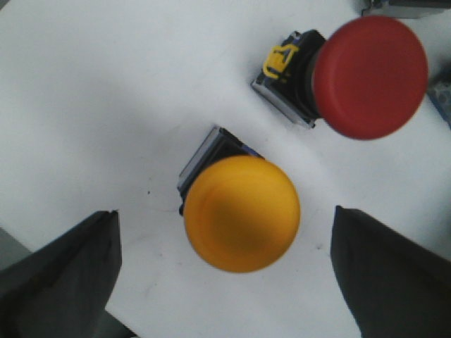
If the robot picked up the yellow button at pixel (242, 213) and carried it over to the red button at pixel (370, 77), would it move up or down in the image?

up

With an aperture of 60 mm, is the gripper wide enough for the red button at pixel (370, 77)? Return a boolean.

true

right or left: to end up in the horizontal centre of the frame, which way does the red button at pixel (370, 77) move?

left

The red button at pixel (370, 77) is where the yellow button at pixel (242, 213) has to end up. Which way does it move, left or right?

right

At a 20 mm opening, is the yellow button at pixel (242, 213) narrow enough for the gripper fingers? Return a boolean.

false

